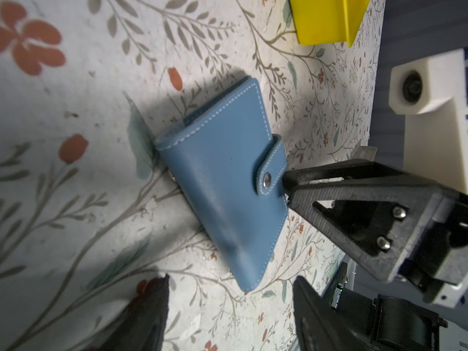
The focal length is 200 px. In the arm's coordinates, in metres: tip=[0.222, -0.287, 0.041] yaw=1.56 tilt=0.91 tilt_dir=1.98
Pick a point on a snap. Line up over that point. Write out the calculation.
Snap: at (267, 178)
Going straight down, the gripper lands at: (195, 266)
Error right in the picture ~ 0.044 m
Error up in the picture ~ 0.043 m
Picture right, in the arm's axes = (cos(yaw), sin(yaw)) = (cos(1.56), sin(1.56)) = (0.011, 1.000)
Picture up, in the arm's axes = (-sin(yaw), cos(yaw)) = (-1.000, 0.011)
Move = error right * picture right + error up * picture up = 0.044 * (0.011, 1.000) + 0.043 * (-1.000, 0.011) = (-0.043, 0.044) m
New position = tip + move = (0.222, -0.287) + (-0.043, 0.044) = (0.179, -0.243) m
Length of the move = sqrt((-0.043)**2 + 0.044**2) = 0.062 m
Lined up before the move (within 0.02 m)? 0.062 >= 0.02, so no
